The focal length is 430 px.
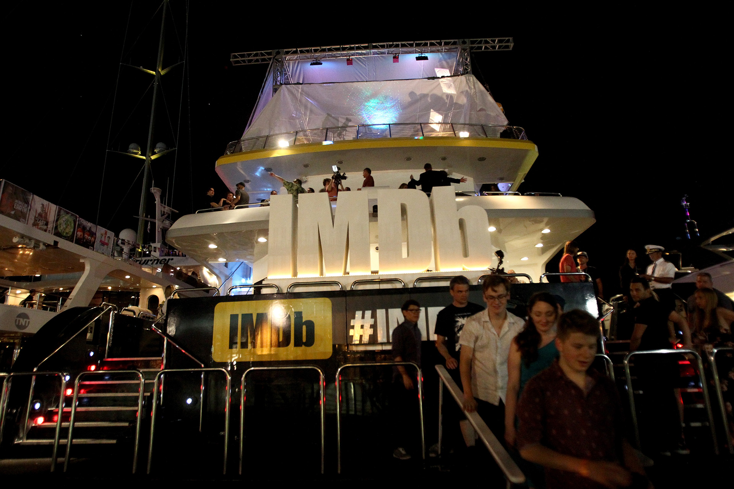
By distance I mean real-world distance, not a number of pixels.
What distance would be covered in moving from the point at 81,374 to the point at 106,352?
2.43m

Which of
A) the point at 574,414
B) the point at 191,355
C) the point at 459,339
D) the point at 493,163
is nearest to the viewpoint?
the point at 574,414

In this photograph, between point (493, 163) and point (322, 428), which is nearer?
point (322, 428)

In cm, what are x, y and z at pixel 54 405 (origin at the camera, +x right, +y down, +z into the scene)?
(-465, 241, 646)

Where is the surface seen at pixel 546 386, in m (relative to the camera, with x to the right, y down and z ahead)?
(0.92, 0.72, 2.22)

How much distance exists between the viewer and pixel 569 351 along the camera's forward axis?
2.19 meters

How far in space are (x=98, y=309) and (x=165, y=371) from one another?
123 inches

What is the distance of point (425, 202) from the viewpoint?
27.1 ft

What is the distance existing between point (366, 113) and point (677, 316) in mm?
10444

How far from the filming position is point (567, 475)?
206cm

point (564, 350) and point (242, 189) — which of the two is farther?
point (242, 189)

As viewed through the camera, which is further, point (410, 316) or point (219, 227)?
point (219, 227)

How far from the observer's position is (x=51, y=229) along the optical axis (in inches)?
609

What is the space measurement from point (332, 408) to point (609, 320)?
618cm

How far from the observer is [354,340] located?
20.4 feet

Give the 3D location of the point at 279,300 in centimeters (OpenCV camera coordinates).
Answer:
(-130, 82, 643)

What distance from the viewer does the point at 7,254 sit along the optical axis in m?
16.4

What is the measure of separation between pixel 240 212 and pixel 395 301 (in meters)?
5.31

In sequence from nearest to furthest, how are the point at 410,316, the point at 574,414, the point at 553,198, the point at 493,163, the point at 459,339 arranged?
the point at 574,414 < the point at 459,339 < the point at 410,316 < the point at 553,198 < the point at 493,163

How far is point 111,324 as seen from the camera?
7.34 metres

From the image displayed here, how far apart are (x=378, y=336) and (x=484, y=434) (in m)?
3.49

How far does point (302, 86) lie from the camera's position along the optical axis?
14.0 meters

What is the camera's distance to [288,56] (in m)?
15.1
